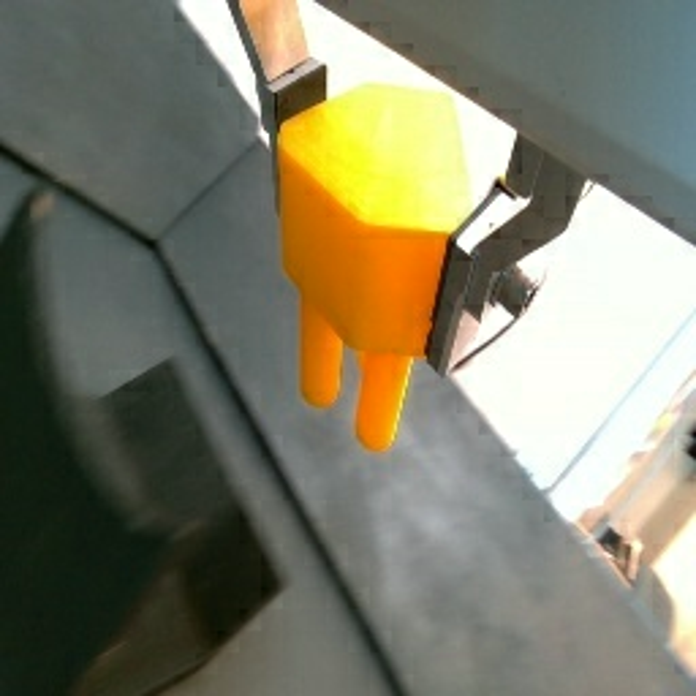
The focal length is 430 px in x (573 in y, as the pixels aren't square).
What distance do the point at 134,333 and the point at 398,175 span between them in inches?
10.02

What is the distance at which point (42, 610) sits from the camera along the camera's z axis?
0.116 metres

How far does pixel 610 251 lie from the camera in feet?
1.612

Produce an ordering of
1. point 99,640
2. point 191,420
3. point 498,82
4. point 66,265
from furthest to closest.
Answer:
point 66,265 > point 191,420 > point 99,640 > point 498,82

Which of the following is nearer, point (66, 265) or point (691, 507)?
point (66, 265)

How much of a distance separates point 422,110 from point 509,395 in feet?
1.348

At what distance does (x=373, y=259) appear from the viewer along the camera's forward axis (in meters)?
0.121

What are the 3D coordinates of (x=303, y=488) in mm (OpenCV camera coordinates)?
(-29, 83, 342)

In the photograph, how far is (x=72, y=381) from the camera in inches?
9.00

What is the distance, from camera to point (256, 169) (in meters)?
0.561

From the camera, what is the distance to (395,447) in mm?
382

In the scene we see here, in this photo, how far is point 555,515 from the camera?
0.384 metres

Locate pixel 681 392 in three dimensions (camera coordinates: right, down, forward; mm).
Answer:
(350, 32, 432)

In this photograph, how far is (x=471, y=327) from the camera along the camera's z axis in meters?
0.126

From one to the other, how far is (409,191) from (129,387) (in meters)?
0.183

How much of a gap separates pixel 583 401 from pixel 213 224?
0.434 meters

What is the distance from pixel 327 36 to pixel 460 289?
75.8 centimetres

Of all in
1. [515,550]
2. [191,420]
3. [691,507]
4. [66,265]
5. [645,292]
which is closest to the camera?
[191,420]

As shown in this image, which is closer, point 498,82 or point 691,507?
point 498,82

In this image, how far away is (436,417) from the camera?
1.347 feet

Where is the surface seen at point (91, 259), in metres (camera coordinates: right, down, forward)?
(-0.196, -0.054, 0.333)

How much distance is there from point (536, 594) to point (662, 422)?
0.215 m

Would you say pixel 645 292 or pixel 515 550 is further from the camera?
pixel 645 292
